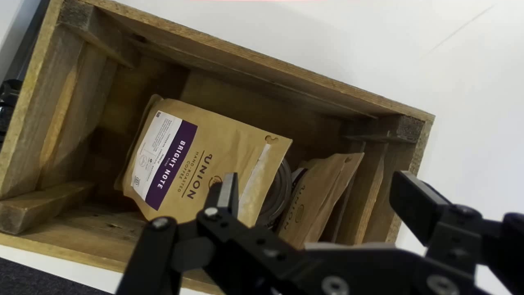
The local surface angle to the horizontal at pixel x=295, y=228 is 88 deg.
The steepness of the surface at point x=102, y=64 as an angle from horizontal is 89 deg.
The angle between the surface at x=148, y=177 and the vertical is 44 deg.
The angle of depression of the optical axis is 82 deg.
